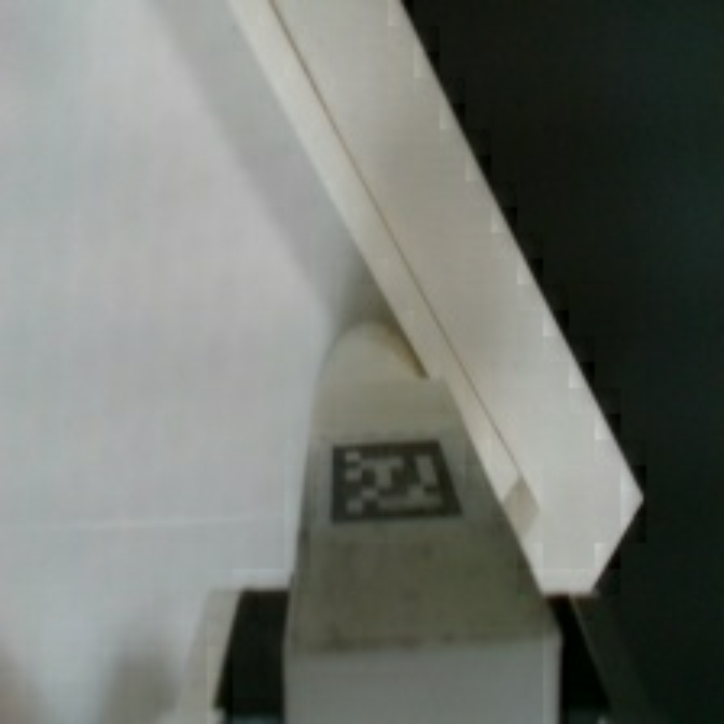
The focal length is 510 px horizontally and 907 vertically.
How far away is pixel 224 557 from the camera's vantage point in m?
0.153

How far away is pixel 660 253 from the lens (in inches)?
5.98

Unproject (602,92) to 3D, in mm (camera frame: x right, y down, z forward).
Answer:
(66, -42, 144)

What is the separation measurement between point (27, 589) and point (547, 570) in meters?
0.148

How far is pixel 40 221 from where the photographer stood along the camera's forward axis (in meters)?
0.137

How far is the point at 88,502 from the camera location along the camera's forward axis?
0.148 meters

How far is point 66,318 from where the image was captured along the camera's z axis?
0.463 feet

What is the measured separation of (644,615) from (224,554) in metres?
0.135

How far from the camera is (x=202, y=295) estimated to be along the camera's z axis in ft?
0.468

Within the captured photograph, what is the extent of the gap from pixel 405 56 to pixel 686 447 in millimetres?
116

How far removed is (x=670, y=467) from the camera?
16.1 centimetres

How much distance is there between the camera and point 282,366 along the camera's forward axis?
0.147 metres

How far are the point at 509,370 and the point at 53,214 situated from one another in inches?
4.80

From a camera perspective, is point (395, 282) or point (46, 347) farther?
point (46, 347)

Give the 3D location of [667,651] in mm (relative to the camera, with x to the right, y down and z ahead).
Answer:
(100, 55, 170)

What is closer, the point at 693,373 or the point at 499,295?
the point at 499,295

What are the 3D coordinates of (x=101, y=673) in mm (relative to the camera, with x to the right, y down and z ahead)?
(-81, 54, 155)

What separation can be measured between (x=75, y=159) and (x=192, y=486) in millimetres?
59

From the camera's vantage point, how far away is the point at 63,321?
0.141m

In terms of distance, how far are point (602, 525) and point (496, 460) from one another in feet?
0.101

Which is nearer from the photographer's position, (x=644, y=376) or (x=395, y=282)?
(x=395, y=282)
